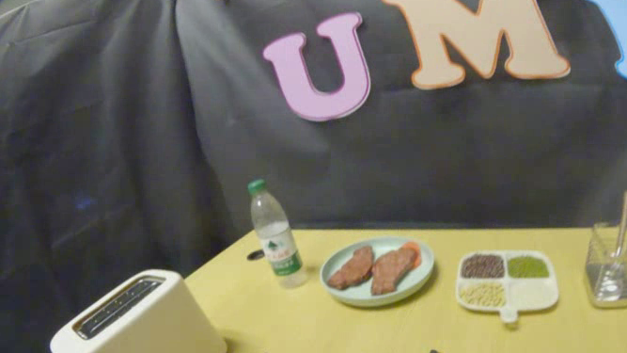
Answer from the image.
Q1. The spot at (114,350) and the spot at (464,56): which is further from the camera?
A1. the spot at (464,56)

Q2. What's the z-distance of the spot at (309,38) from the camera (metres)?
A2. 0.702 m

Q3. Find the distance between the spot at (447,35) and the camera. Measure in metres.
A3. 0.532 m

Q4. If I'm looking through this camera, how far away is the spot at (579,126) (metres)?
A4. 0.435 m

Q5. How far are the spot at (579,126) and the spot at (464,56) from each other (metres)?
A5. 0.280 m

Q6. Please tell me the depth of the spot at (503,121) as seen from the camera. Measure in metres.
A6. 0.529 m

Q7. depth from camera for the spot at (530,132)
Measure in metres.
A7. 0.502 m

